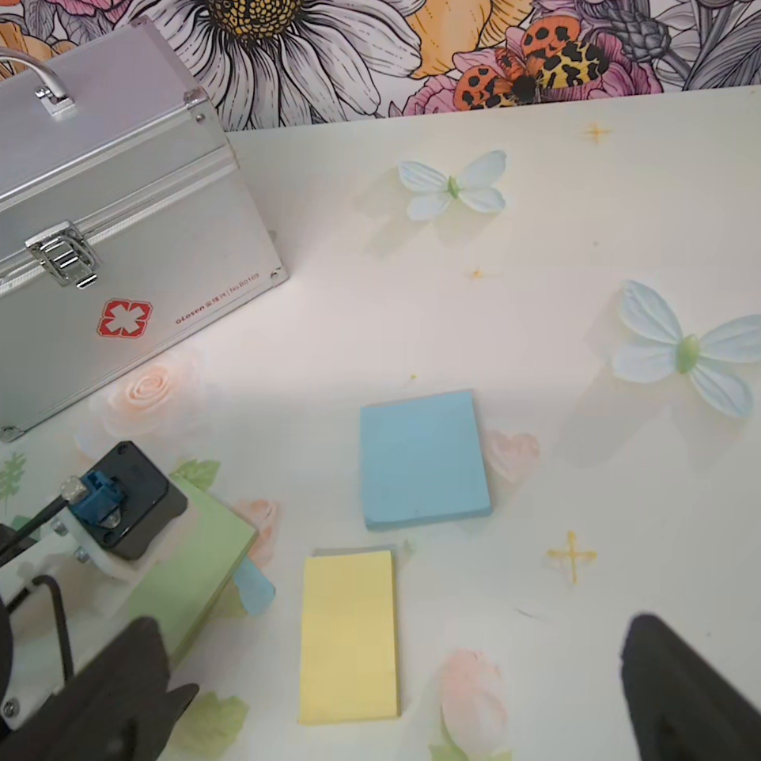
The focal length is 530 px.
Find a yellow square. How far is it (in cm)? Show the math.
Location: (346, 581)
Edge pixels: (302, 639), (394, 635)
Size in the image = sqrt((394 - 302)**2 + (639 - 635)**2) = 92 px
Actual size ~ 5.2 cm
Depth = focal length * actual size / size in the image = 530 * 5.2 / 92 = 30.0 cm
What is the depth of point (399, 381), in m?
0.394
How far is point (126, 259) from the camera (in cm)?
37.8
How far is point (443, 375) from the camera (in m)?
0.391
